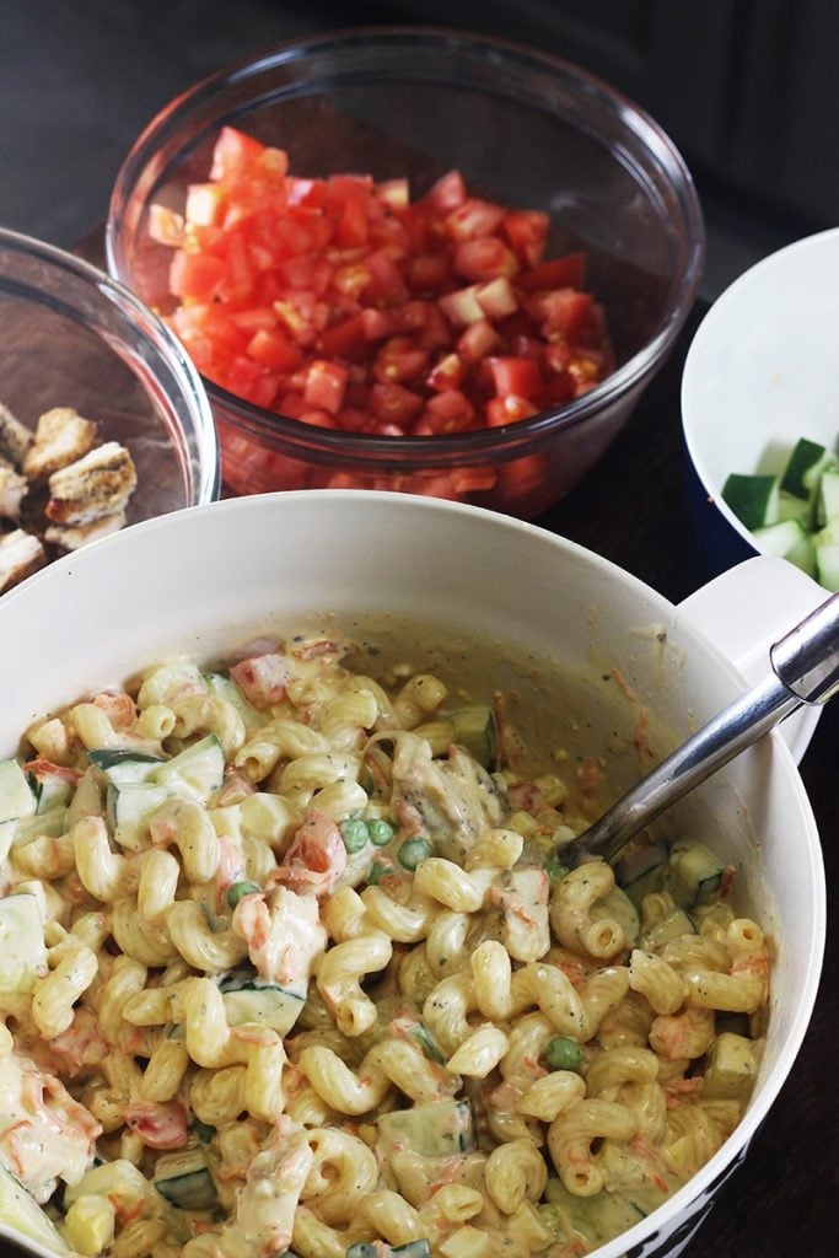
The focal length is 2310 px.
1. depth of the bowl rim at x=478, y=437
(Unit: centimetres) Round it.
About 75 cm.
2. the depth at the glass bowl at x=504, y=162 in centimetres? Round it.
About 88 cm.
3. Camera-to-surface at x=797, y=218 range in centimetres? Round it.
About 113 cm.
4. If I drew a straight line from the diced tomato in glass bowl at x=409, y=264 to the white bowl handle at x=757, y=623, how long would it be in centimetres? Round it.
About 28 cm.
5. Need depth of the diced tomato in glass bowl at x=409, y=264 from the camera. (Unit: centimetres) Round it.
About 86 cm.
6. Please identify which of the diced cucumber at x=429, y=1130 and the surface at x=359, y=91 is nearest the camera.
The diced cucumber at x=429, y=1130.
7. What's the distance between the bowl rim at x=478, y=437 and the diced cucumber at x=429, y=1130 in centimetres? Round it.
About 24 cm.
